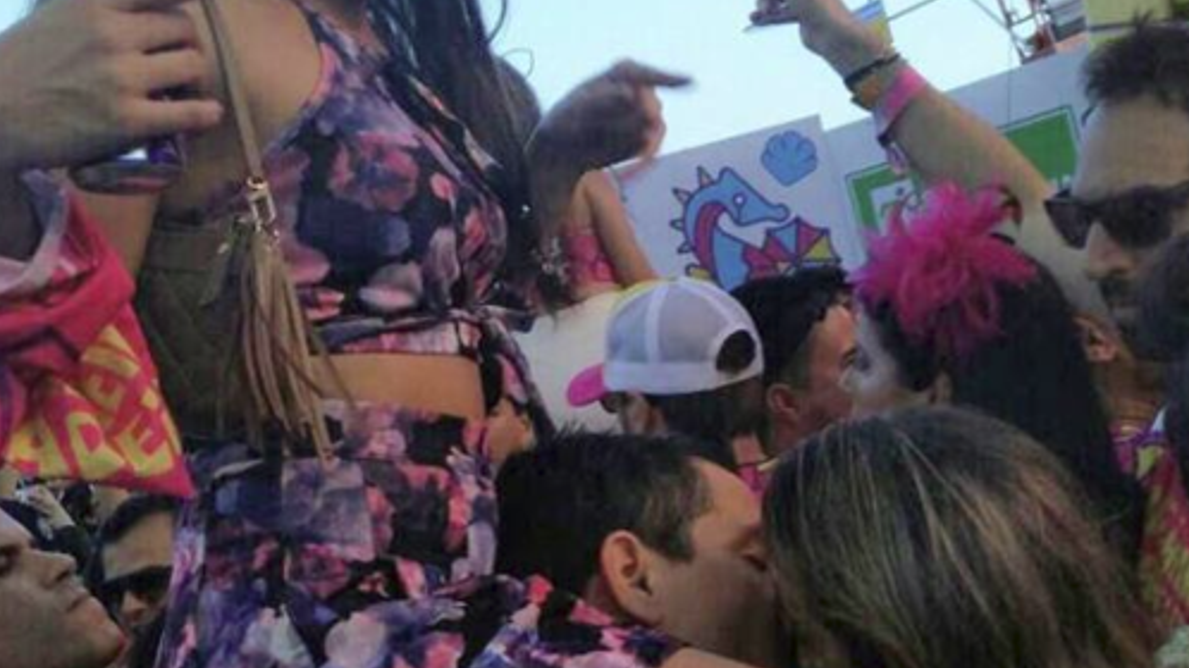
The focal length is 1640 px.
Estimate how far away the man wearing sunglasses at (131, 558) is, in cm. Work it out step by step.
Edges: (157, 494), (130, 639)
Actual size ≈ 38.8 cm
Apparent size = √((157 - 130)² + (639 - 494)²) = 147 px
Distance = focal length · actual size / apparent size = 1640 · 38.8 / 147 = 432.9 cm
